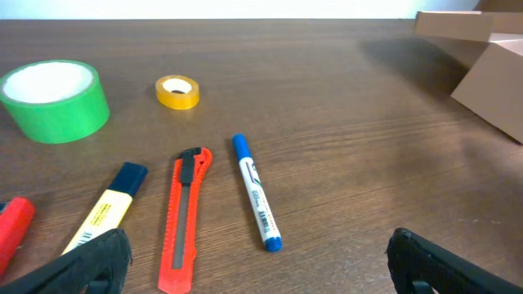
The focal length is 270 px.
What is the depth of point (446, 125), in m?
0.411
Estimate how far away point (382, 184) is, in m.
0.306
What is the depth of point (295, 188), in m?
0.285
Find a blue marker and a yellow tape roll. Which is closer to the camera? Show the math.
Blue marker: pixel (271, 237), depth ≈ 22.6 cm
Yellow tape roll: pixel (176, 86), depth ≈ 36.4 cm
Comparison: 22.6 < 36.4
Answer: blue marker
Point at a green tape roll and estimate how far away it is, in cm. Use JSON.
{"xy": [51, 93], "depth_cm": 31.7}
